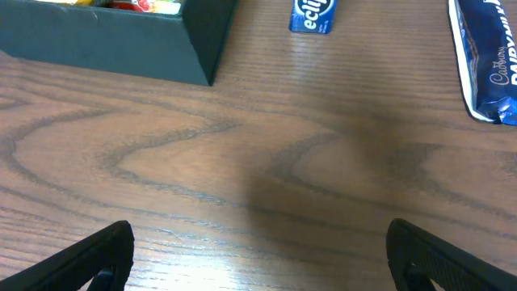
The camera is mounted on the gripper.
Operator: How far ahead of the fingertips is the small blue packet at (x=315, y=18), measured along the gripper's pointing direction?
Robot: 181 mm from the fingertips.
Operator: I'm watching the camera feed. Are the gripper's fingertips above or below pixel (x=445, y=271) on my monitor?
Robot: The gripper's fingertips appear above pixel (x=445, y=271) in the photo.
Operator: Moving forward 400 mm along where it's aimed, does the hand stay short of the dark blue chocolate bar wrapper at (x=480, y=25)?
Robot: Nope
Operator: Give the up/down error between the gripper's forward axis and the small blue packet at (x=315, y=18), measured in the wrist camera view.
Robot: Nudge it 76 mm up.
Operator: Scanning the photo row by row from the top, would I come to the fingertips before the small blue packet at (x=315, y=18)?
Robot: Nope.
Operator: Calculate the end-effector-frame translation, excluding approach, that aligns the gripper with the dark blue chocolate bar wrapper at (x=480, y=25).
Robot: I'd say 183 mm to the right and 71 mm up.
